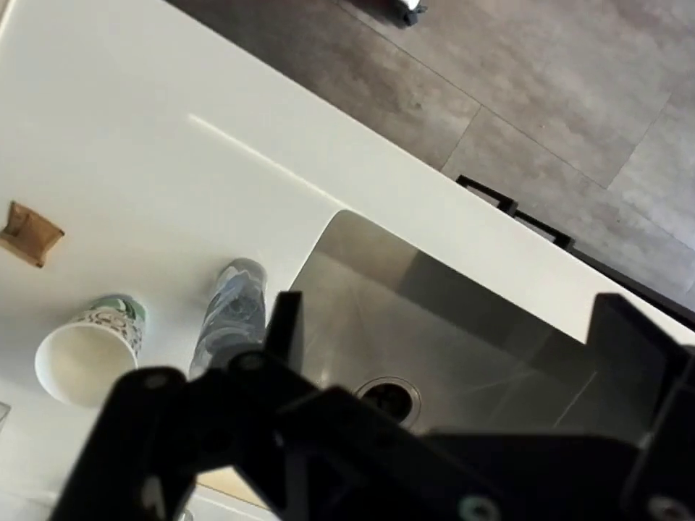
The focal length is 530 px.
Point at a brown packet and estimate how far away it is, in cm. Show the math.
Pixel: (28, 235)
Edge pixels: (15, 254), (39, 215)
Size in pixels = √((39 - 15)² + (254 - 215)²) = 46 px
True size ≈ 4.9 cm
Depth = focal length · true size / size in pixels = 530 · 4.9 / 46 = 56.5 cm
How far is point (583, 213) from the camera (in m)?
1.571
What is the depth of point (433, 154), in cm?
146.5
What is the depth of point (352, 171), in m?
0.570
